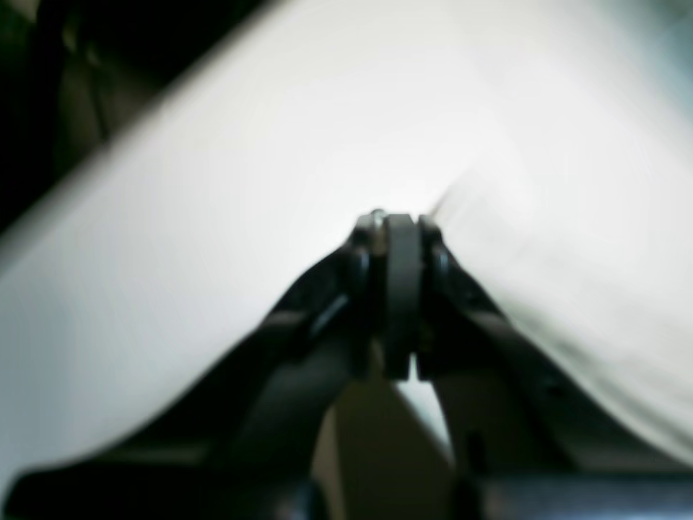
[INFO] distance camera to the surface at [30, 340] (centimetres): 23.4
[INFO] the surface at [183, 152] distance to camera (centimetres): 28.3
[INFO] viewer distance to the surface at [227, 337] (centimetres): 24.8
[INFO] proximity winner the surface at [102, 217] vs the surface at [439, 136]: surface at [102, 217]
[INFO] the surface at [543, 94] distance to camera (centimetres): 36.6
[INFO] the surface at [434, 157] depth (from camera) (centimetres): 31.9
